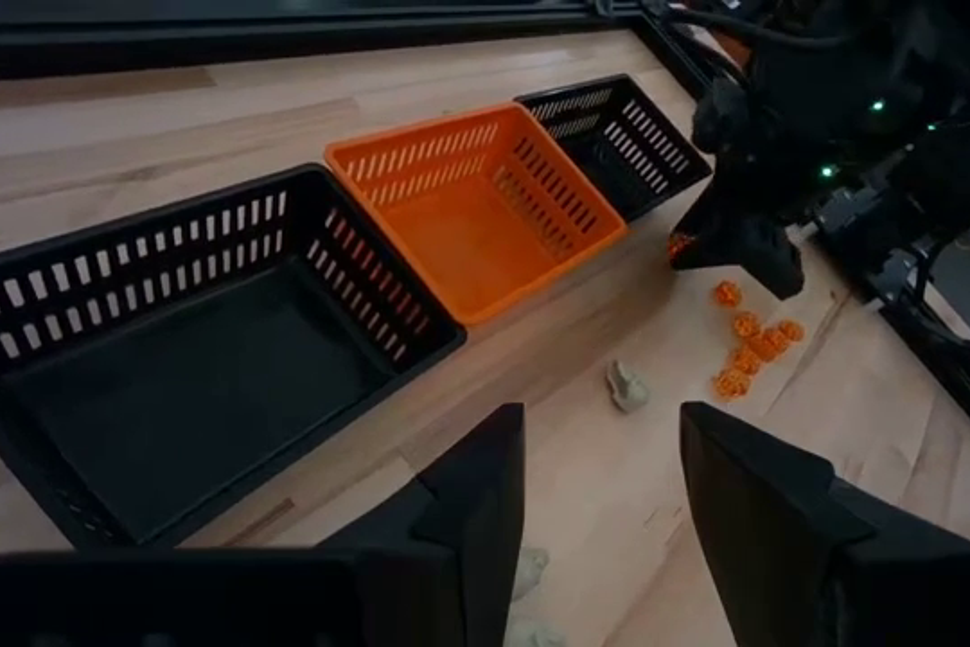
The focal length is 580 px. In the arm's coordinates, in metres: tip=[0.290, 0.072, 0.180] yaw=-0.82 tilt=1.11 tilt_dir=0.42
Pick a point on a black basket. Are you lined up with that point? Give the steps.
Black basket: pixel (202, 329)
Spot straight below the gripper: (338, 615)
Gap right in the picture ≈ -0.087 m
Gap up in the picture ≈ 0.109 m
Picture right, in the arm's axes = (cos(yaw), sin(yaw)) = (cos(-0.82), sin(-0.82)) = (0.682, -0.731)
Picture up, in the arm's axes = (-sin(yaw), cos(yaw)) = (0.731, 0.682)
Move = gap right × picture right + gap up × picture up = -0.087 × (0.682, -0.731) + 0.109 × (0.731, 0.682) = (0.020, 0.138) m
New position = tip + move = (0.290, 0.072) + (0.020, 0.138) = (0.310, 0.210) m
Length of the move = √(0.020² + 0.138²) = 0.139 m
Lined up (within 0.02 m)? 0.139 ≥ 0.02, so no
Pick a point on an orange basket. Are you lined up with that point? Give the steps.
Orange basket: pixel (485, 205)
Spot straight below the gripper: (338, 615)
Gap right in the picture ≈ 0.036 m
Gap up in the picture ≈ 0.257 m
Picture right, in the arm's axes = (cos(yaw), sin(yaw)) = (cos(-0.82), sin(-0.82)) = (0.682, -0.731)
Picture up, in the arm's axes = (-sin(yaw), cos(yaw)) = (0.731, 0.682)
Move = gap right × picture right + gap up × picture up = 0.036 × (0.682, -0.731) + 0.257 × (0.731, 0.682) = (0.212, 0.149) m
New position = tip + move = (0.290, 0.072) + (0.212, 0.149) = (0.502, 0.221) m
Length of the move = √(0.212² + 0.149²) = 0.259 m
Lined up (within 0.02 m)? 0.259 ≥ 0.02, so no
